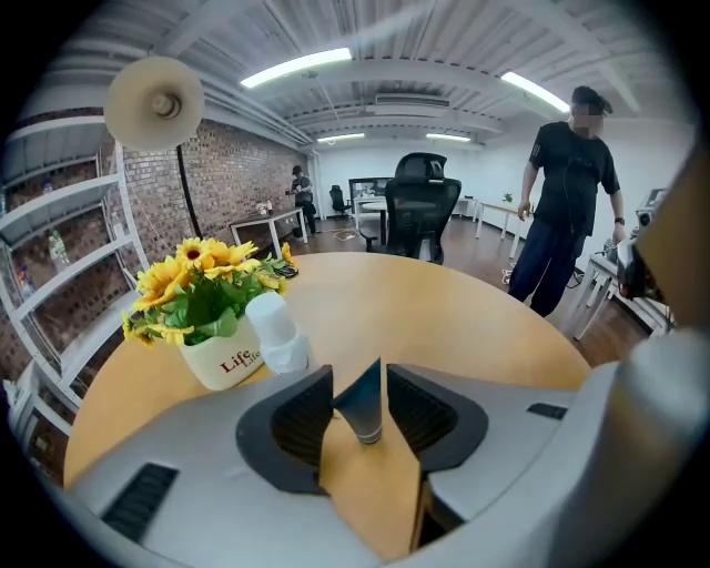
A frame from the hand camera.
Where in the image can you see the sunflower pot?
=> <223, 358>
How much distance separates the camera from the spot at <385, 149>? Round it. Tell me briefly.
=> About 4.51 m.
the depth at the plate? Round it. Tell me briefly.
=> I don't see any plate in this image.
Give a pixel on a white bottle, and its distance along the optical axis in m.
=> <273, 328>, 0.10 m
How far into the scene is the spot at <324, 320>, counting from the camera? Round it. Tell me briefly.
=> I'd say 0.29 m.
